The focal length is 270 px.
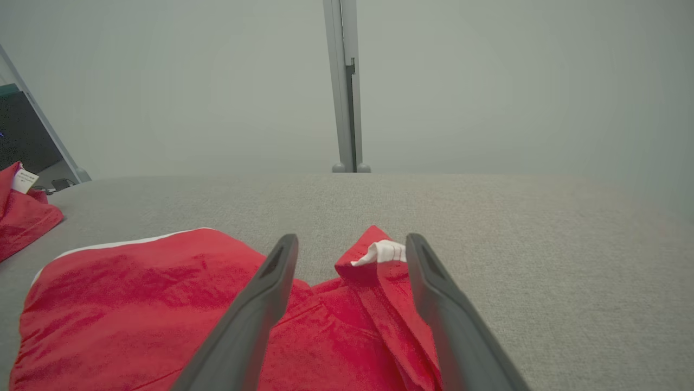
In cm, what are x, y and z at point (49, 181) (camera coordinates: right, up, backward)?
(-173.7, 21.4, -148.5)

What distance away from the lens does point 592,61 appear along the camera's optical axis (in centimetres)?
54.4

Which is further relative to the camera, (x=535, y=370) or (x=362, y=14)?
(x=362, y=14)

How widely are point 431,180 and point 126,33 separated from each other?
0.85 meters

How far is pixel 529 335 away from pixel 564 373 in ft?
0.10

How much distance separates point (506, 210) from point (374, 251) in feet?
0.80

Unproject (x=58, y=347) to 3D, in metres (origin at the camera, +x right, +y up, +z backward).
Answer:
(-0.196, -0.088, -0.172)

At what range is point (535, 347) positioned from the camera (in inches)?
7.41

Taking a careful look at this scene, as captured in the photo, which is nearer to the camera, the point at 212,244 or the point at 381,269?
the point at 381,269

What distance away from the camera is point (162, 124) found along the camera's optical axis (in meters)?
0.80

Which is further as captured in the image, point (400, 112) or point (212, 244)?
point (400, 112)

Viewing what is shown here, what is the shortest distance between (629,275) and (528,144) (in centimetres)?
53.6

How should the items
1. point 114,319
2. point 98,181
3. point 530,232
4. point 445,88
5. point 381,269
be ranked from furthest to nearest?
point 445,88 → point 98,181 → point 530,232 → point 114,319 → point 381,269

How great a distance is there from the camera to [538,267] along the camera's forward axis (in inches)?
9.76

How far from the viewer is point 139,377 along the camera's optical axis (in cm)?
16.3

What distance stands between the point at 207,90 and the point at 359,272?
76.7 centimetres

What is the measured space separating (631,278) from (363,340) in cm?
25.3

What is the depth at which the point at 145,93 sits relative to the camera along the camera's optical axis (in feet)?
2.48

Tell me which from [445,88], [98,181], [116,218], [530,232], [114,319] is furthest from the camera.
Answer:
[445,88]

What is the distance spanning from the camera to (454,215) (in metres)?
0.33

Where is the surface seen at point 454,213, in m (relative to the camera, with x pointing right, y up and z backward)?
(0.132, 0.006, -0.329)

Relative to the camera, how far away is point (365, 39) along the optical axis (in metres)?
0.60

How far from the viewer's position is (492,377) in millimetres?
55
